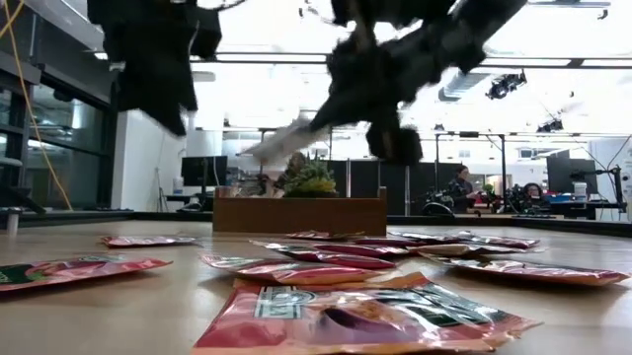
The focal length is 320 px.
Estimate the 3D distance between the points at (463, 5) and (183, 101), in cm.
31.0
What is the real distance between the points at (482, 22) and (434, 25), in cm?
6.2
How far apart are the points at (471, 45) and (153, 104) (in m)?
0.336
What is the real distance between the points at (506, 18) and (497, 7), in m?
0.015
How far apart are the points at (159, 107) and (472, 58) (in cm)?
33.4
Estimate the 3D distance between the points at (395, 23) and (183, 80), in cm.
23.5
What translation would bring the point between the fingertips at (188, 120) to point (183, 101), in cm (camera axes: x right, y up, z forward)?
0.5, 1.3, -2.4
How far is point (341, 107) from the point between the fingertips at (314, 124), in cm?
2.8
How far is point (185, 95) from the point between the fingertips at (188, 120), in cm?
3.0
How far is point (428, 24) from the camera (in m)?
0.328
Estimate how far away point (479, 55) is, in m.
0.348
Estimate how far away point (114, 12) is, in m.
0.277
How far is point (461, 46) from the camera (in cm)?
33.7
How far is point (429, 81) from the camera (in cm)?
33.6
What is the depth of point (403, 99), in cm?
32.0
